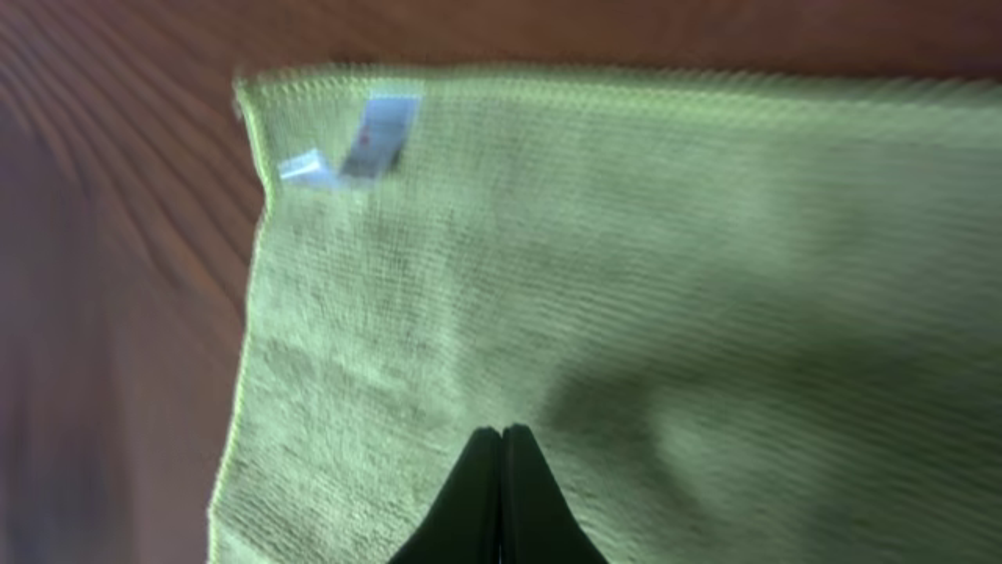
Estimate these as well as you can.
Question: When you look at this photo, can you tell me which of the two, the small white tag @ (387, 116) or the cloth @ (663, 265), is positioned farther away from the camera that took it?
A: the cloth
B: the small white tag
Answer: B

